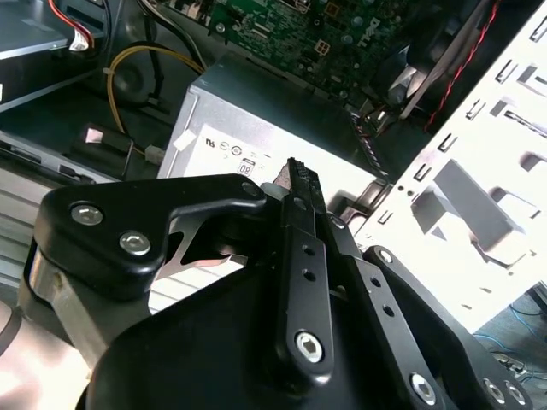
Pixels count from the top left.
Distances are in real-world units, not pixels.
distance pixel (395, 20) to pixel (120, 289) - 32.1 cm
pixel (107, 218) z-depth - 7.6 cm
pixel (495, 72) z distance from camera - 17.2 cm
